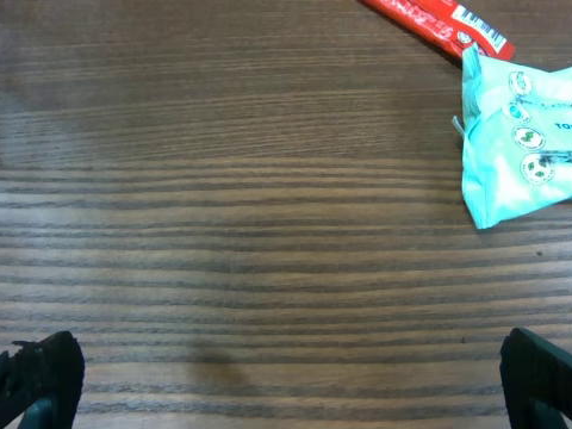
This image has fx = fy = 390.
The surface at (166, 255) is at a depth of 17.1 cm.
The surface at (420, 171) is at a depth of 18.9 cm.
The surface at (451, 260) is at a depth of 17.8 cm.
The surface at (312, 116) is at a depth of 19.3 cm.
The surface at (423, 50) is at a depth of 20.7 cm.
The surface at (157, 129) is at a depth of 18.6 cm.
